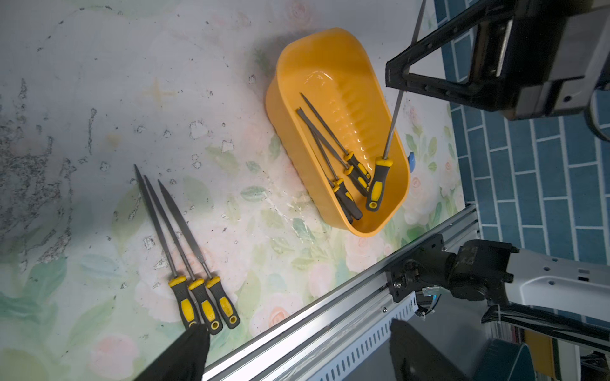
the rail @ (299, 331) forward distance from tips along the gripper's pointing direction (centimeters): 13.0
